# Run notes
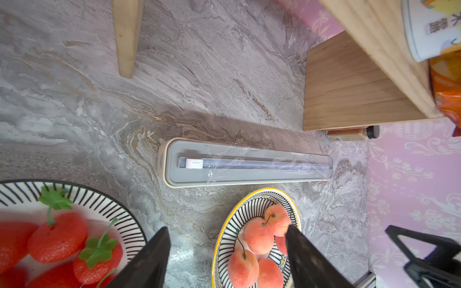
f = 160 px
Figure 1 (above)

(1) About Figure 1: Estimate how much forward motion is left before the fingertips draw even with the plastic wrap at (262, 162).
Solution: ~0.142 m
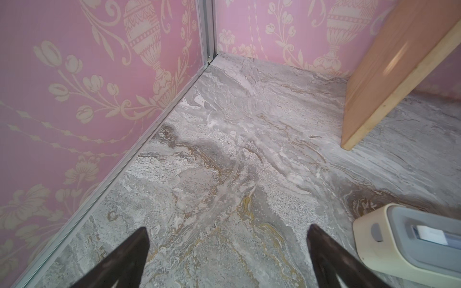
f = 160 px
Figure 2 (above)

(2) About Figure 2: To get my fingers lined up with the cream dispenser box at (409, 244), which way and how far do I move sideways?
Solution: Right: 0.163 m
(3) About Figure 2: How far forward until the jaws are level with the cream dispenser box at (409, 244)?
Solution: ~0.028 m
